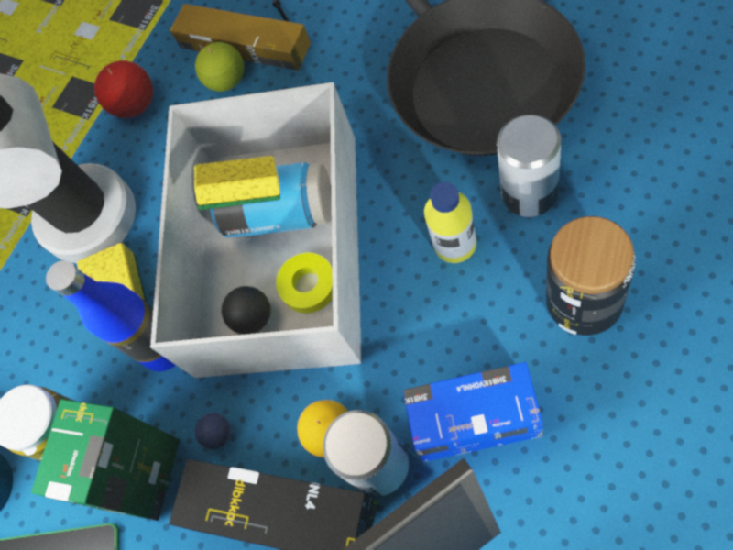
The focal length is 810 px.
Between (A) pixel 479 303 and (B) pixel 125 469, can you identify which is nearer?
(B) pixel 125 469

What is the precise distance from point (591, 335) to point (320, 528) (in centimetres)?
35.2

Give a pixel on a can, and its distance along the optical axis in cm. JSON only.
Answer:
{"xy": [529, 164], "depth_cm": 83.6}

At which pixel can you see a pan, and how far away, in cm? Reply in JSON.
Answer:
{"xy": [483, 70], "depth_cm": 103.0}

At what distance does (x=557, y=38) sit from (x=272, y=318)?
1.622 ft

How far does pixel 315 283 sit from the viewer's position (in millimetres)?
962

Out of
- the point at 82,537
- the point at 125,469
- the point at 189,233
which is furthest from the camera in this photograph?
the point at 189,233

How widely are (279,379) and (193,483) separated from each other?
0.16 meters

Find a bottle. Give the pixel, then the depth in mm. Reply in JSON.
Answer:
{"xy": [450, 223], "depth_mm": 857}

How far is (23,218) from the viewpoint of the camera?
87.24 inches

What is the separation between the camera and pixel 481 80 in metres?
1.02

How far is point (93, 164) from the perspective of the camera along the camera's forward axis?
105.7 centimetres

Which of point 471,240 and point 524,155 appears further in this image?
point 471,240

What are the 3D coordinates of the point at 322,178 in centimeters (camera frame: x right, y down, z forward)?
(-5.2, -11.4, 94.7)

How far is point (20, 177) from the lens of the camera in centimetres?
87.0

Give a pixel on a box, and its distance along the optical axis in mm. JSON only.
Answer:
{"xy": [473, 412], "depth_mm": 800}

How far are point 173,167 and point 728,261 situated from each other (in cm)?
63.3

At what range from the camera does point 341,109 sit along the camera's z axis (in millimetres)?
957

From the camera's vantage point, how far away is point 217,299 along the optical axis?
0.98 m

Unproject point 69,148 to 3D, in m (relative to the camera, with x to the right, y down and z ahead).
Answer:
(-0.841, -0.356, 2.278)

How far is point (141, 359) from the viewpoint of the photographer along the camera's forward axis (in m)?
0.92
